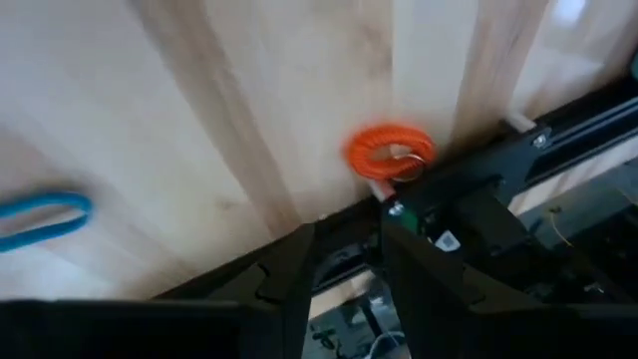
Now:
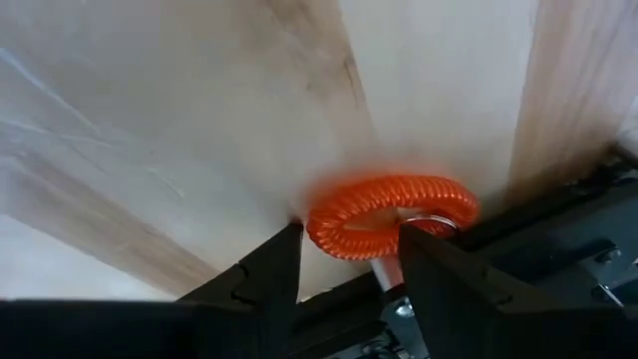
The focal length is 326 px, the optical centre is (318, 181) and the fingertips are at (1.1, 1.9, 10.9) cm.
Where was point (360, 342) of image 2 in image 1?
[360, 240]
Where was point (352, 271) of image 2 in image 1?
[356, 197]
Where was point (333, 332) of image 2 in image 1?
[346, 234]
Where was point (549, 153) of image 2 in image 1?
[472, 122]
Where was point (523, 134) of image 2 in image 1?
[460, 106]
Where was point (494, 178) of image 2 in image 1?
[443, 133]
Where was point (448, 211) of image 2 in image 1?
[420, 151]
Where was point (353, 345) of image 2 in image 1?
[355, 242]
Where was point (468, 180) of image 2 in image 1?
[430, 133]
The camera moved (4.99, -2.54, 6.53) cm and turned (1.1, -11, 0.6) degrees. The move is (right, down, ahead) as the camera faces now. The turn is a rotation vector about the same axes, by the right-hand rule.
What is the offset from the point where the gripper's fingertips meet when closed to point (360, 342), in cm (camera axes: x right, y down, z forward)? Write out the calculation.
In image 1: (360, 240)
Lens distortion: small
With the camera's turn undone = (360, 240) rotated by (-1.1, 11, -0.6) degrees = (427, 249)
Disparity in y = 249 - 342 = -93 px
Pixels from centre = 249 - 181 = 68 px
Depth = (focal length · move down - pixels from centre · move ahead) / disparity = (326 · (-2.54) - 68 · 6.53) / (-93) = (-828.04 - 444.04) / (-93) = -1272.08 / (-93) = 13.7 cm
Right of the camera = (x - centre x) · depth / focal length = (360 - 318) · 13.7 / 326 = 1.8 cm
Down from the camera = (y - centre y) · depth / focal length = (342 - 181) · 13.7 / 326 = 6.8 cm
From the fingertips = (right, down, depth) - fingertips = (1.8, 6.8, 13.7) - (1.1, 1.9, 10.9) = (0.7, 4.9, 2.8) cm
Between the fingers? no
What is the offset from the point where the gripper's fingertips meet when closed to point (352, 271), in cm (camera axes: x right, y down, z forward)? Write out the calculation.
In image 1: (356, 197)
Lens distortion: small
With the camera's turn undone = (356, 197) rotated by (-1.1, 11, -0.6) degrees = (422, 203)
Disparity in x = 422 - 352 = 70 px
Pixels from centre = 422 - 318 = 104 px
Depth = (focal length · move right - pixels from centre · move ahead) / disparity = (326 · 4.99 - 104 · 6.53) / 70 = (1626.74 - 679.12) / 70 = 947.62 / 70 = 13.5 cm
Right of the camera = (x - centre x) · depth / focal length = (352 - 318) · 13.5 / 326 = 1.4 cm
Down from the camera = (y - centre y) · depth / focal length = (271 - 181) · 13.5 / 326 = 3.7 cm
From the fingertips = (right, down, depth) - fingertips = (1.4, 3.7, 13.5) - (1.1, 1.9, 10.9) = (0.3, 1.8, 2.6) cm
Between the fingers? no
